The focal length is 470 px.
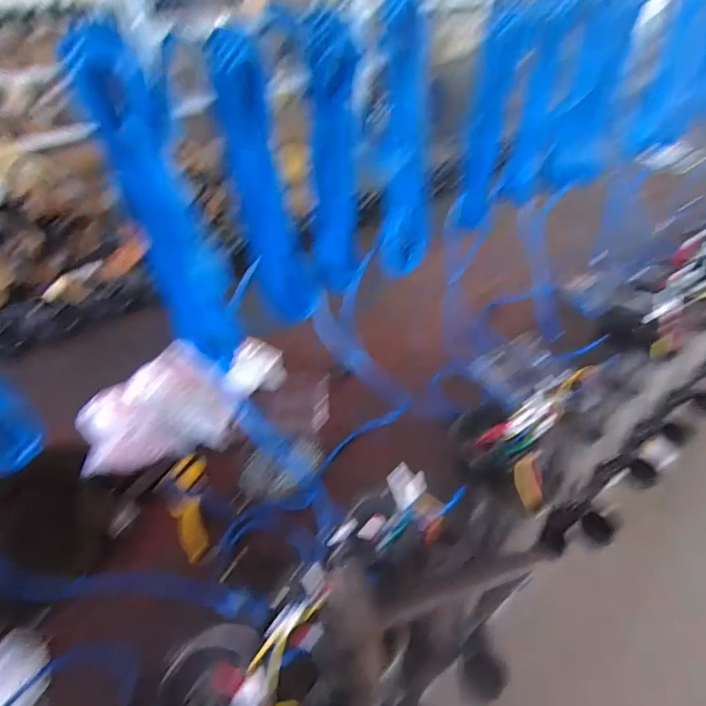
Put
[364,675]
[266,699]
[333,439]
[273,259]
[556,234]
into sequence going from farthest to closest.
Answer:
[556,234]
[333,439]
[273,259]
[364,675]
[266,699]

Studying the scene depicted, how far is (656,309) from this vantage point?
79.5 centimetres

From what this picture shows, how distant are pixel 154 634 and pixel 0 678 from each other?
21.3 cm

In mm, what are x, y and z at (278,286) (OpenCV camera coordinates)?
(-98, -87, 620)

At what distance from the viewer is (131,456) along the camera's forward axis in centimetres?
83.5

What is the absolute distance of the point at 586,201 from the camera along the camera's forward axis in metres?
1.314

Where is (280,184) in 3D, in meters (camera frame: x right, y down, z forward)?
(-0.084, -0.196, 0.547)

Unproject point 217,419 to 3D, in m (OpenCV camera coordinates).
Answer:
(-0.263, 0.129, 0.916)

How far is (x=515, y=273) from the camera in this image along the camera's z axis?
1.079 m

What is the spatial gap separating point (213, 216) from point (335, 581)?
41.5 cm

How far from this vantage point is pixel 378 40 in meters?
0.527

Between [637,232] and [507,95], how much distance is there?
2.525ft

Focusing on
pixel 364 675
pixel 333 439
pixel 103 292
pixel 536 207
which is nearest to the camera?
pixel 364 675

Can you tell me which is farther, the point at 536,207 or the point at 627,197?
the point at 627,197

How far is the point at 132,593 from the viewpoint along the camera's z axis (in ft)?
2.079

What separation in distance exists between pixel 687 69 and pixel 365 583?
132.2 centimetres

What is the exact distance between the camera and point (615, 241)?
4.339ft

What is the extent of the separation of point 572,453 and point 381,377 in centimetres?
34.2

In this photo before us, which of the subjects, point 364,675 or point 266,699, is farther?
point 364,675

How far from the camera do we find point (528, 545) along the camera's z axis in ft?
2.048

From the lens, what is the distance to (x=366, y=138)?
59.4cm

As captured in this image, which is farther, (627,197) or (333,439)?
(627,197)

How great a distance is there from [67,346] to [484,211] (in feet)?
3.219
